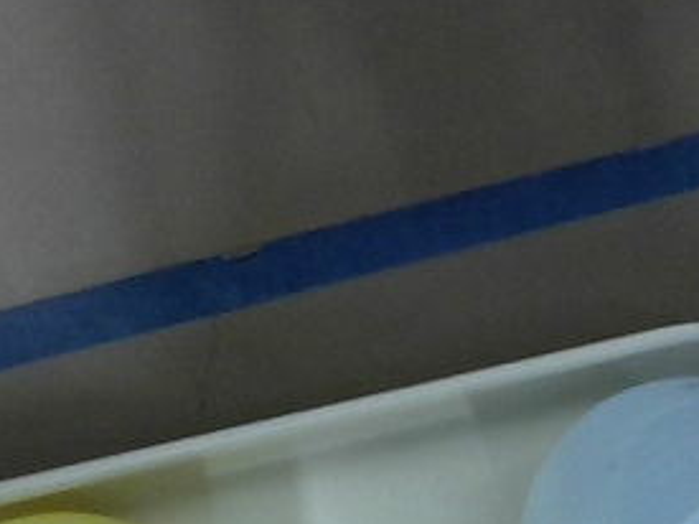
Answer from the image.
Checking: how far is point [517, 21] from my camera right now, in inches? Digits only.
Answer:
8.1
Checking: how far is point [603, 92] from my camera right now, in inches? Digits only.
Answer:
8.2
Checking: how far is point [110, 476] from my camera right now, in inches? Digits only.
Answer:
8.1
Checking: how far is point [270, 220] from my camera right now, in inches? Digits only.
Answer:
8.2
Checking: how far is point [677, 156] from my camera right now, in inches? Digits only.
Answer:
8.3
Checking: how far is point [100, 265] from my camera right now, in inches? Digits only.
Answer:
8.1
